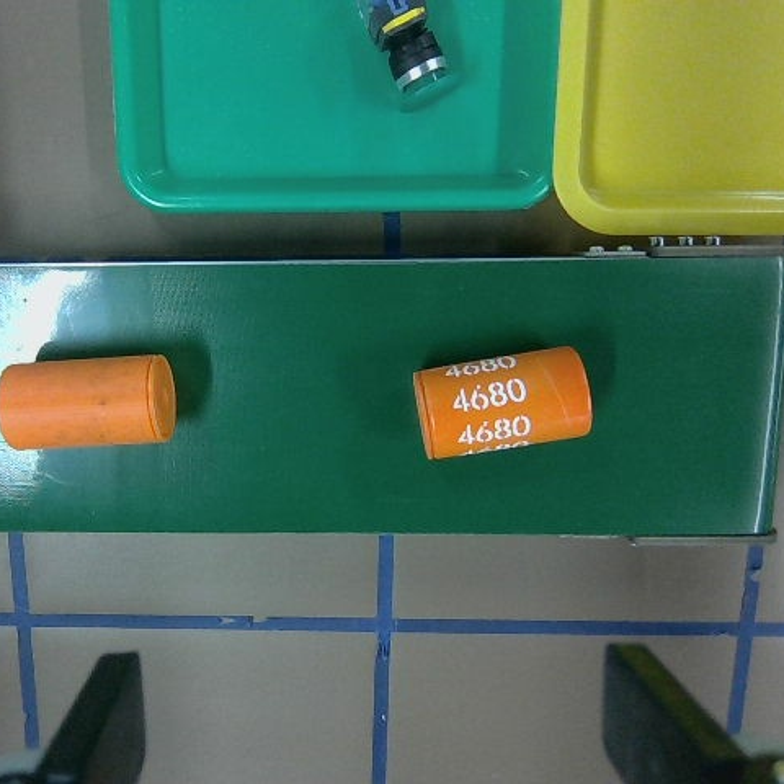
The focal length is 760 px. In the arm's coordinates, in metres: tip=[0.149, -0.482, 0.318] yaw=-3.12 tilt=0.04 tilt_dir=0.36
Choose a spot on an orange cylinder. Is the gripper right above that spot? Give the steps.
Orange cylinder: pixel (528, 399)
Going straight down, the gripper lands at: (354, 438)
Offset right in the picture ≈ 0.086 m
Offset up in the picture ≈ 0.025 m
Picture right, in the arm's axes = (cos(yaw), sin(yaw)) = (cos(-3.12), sin(-3.12)) = (-1.000, -0.022)
Picture up, in the arm's axes = (-sin(yaw), cos(yaw)) = (0.022, -1.000)
Move = offset right × picture right + offset up × picture up = 0.086 × (-1.000, -0.022) + 0.025 × (0.022, -1.000) = (-0.085, -0.027) m
Goal = tip + move = (0.149, -0.482) + (-0.085, -0.027) = (0.064, -0.509) m
Distance to move = √((-0.085)² + (-0.027)²) = 0.089 m
Lined up (within 0.02 m)? 0.089 ≥ 0.02, so no
